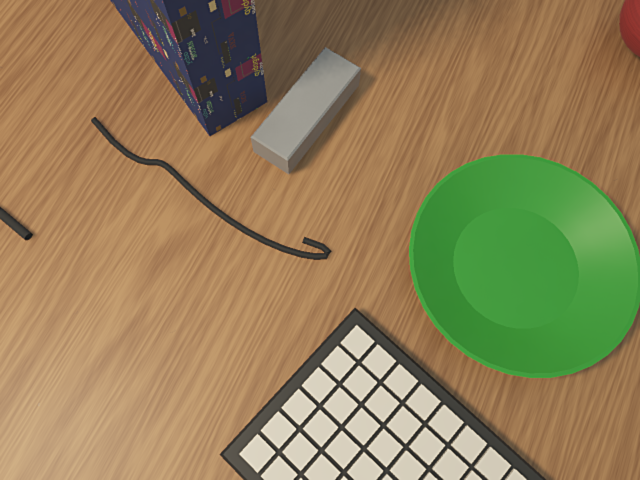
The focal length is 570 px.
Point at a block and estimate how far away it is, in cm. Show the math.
Location: (306, 110)
Edge pixels: (266, 159), (345, 59)
Apparent size = √((345 − 266)² + (159 − 59)²) = 127 px
Physical size ≈ 9.9 cm
Depth = focal length × physical size / apparent size = 570 × 9.9 / 127 = 44.4 cm
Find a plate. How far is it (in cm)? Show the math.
Location: (525, 266)
Edge pixels: (524, 155), (524, 376)
Apparent size = 376 − 155 = 221 px
Physical size ≈ 16.0 cm
Depth = focal length × physical size / apparent size = 570 × 16.0 / 221 = 41.3 cm
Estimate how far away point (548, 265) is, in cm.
41.3
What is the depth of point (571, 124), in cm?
45.5
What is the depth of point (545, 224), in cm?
42.3
